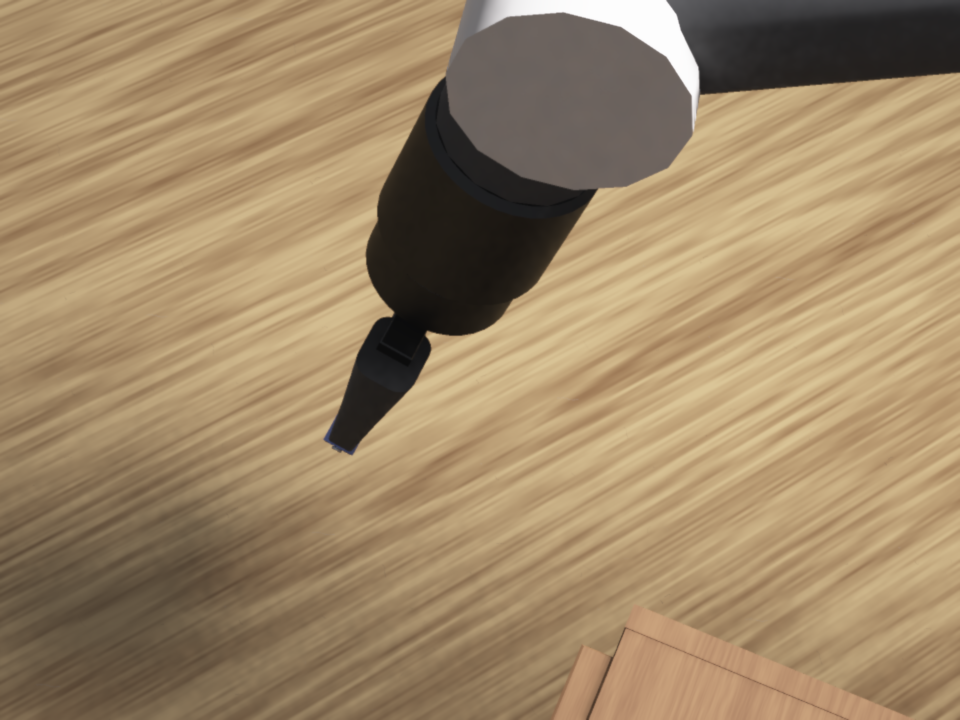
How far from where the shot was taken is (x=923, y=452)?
1184 mm

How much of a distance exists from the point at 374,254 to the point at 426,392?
0.306 m

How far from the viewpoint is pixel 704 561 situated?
1126 mm

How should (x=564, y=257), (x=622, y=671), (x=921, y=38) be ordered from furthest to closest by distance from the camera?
1. (x=564, y=257)
2. (x=622, y=671)
3. (x=921, y=38)

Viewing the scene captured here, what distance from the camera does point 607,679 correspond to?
2.472 ft

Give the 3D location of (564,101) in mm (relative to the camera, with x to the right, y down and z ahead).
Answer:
(27, -83, 727)

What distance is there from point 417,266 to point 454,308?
0.027 meters

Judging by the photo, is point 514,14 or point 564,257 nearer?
point 514,14

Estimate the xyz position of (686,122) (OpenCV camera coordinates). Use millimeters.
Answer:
(66, -76, 724)

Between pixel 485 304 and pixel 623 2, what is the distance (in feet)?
0.563

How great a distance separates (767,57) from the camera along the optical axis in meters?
0.712

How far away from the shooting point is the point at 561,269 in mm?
1220

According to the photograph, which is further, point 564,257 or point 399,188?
point 564,257

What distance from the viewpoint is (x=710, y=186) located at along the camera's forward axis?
4.165 ft

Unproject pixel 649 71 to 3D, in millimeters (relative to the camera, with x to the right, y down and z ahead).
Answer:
(53, -91, 709)

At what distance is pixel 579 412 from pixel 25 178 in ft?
1.054

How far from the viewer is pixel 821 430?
1183 mm

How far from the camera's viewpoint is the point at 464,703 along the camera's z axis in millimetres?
1063

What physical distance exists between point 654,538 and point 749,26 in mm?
466

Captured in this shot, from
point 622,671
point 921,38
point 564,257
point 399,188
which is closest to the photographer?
point 921,38

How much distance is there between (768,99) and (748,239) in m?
0.108

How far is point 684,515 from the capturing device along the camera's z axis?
3.741ft
